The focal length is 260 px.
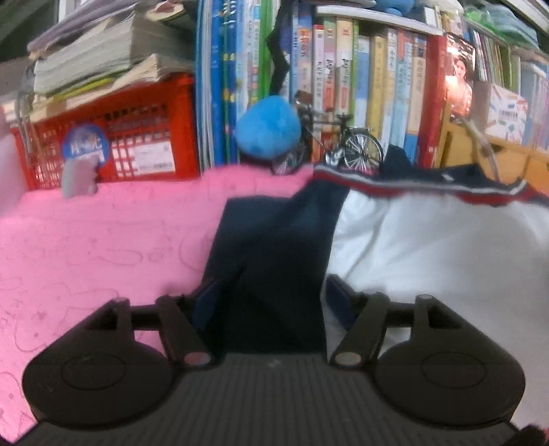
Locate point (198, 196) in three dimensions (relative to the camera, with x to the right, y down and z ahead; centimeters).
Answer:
(-8.4, -2.9, 27.4)

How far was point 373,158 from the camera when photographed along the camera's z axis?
0.33 m

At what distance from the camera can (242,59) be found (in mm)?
262

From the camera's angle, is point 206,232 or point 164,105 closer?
point 206,232

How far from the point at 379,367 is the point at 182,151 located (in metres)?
0.31

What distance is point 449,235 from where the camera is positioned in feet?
0.50

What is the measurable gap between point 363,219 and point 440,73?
0.924 ft

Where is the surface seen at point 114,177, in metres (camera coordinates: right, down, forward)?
(-0.231, -0.065, 0.314)

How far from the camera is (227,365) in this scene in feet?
0.18

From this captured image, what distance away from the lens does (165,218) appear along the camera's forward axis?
24.0 centimetres

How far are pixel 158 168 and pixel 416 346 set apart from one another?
1.099 ft

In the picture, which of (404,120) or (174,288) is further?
(404,120)

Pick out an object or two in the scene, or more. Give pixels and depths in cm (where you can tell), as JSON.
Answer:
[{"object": "pink cloth", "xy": [85, 240], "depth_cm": 20.7}, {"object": "white jacket", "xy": [446, 246]}, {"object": "bookshelf", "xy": [360, 86], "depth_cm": 32.3}, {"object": "blue plush ball", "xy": [267, 134], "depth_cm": 26.2}, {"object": "small model bicycle", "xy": [343, 143], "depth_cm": 32.6}]

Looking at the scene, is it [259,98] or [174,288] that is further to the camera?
[259,98]

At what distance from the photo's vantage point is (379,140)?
1.179ft

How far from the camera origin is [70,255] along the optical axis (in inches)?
7.34

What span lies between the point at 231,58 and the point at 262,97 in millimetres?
63

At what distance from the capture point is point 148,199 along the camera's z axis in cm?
26.9
